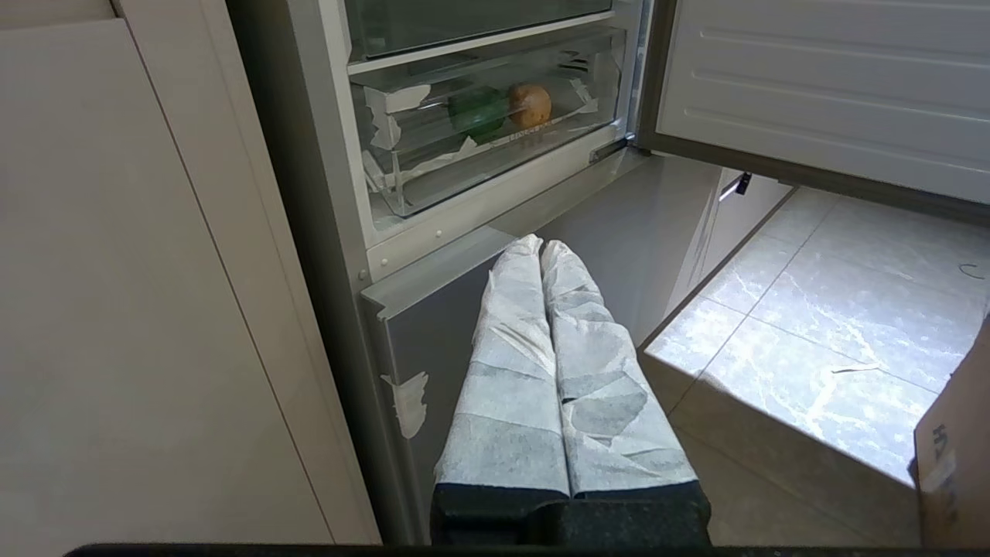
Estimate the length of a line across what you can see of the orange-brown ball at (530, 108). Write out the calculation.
Actual size ≈ 6.1 cm
Edge pixels: (529, 83), (532, 127)
Apparent size = √((532 - 529)² + (127 - 83)²) = 44 px
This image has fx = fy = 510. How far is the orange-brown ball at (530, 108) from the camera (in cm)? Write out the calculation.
Distance = focal length × actual size / apparent size = 510 × 6.1 / 44 = 70.7 cm
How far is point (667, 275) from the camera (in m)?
1.440
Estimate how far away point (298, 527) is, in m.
0.716
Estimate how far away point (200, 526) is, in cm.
58.9
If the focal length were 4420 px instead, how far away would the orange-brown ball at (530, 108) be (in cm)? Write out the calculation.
Distance = focal length × actual size / apparent size = 4420 × 6.1 / 44 = 612.8 cm
